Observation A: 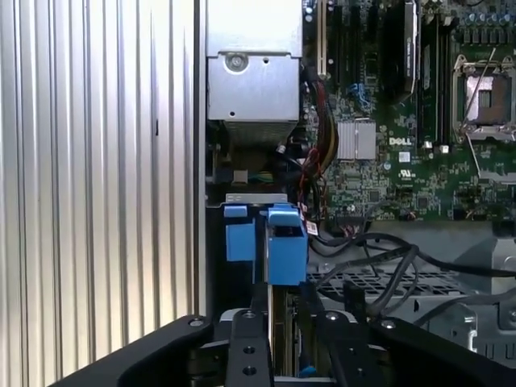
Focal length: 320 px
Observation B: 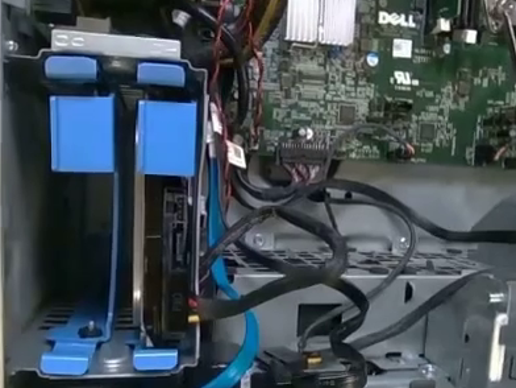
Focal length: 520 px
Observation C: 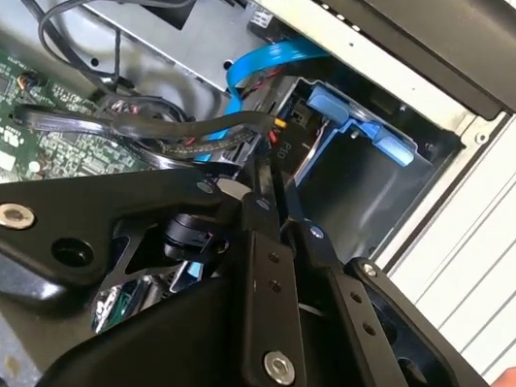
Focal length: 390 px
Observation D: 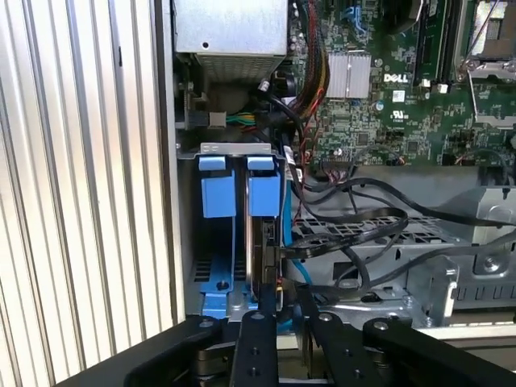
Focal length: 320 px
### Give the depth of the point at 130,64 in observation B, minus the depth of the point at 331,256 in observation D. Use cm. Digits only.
-10.0

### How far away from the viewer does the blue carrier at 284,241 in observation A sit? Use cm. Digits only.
18.1

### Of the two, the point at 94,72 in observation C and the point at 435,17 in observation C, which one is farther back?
point at 94,72 in observation C

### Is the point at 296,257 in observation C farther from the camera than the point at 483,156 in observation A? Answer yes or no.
No.

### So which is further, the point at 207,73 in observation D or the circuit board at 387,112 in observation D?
circuit board at 387,112 in observation D

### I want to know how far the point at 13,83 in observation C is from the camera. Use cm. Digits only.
28.1

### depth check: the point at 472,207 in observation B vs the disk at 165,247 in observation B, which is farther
point at 472,207 in observation B

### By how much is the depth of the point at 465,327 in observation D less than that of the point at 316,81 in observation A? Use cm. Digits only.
6.1

